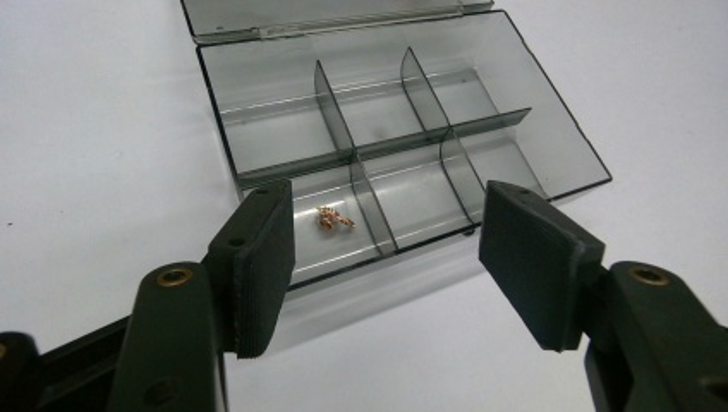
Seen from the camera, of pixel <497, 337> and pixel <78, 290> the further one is pixel <497, 337>.
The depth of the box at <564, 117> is 20.8 cm.
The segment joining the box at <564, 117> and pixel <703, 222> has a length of 14.9 cm.
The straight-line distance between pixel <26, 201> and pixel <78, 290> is 5.2 cm.
